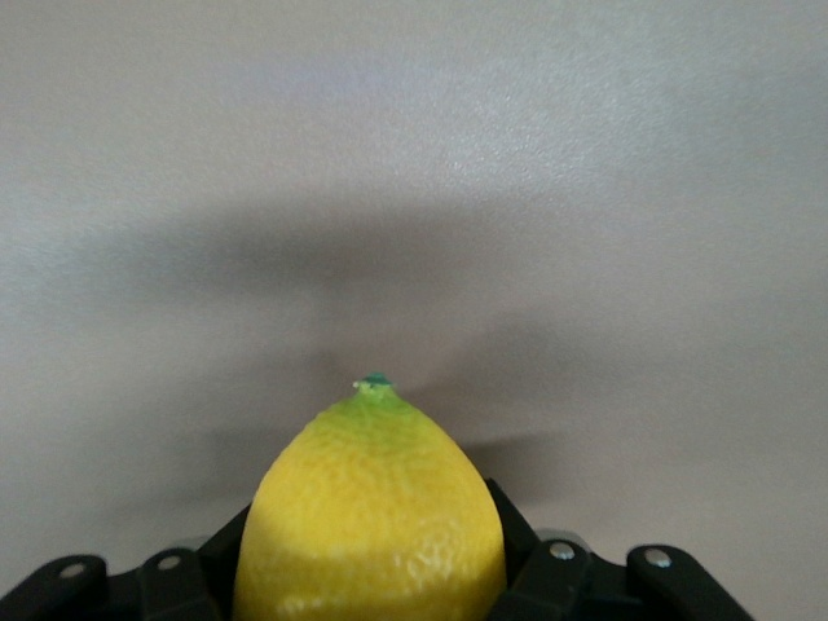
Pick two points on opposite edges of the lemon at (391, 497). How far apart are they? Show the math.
Real span ≈ 5.9 cm
Endpoints: (254, 497), (490, 497)
Span in pixels = 490 − 254 = 236 px
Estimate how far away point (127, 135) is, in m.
0.16
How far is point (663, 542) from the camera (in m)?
0.19
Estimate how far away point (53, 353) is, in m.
0.17
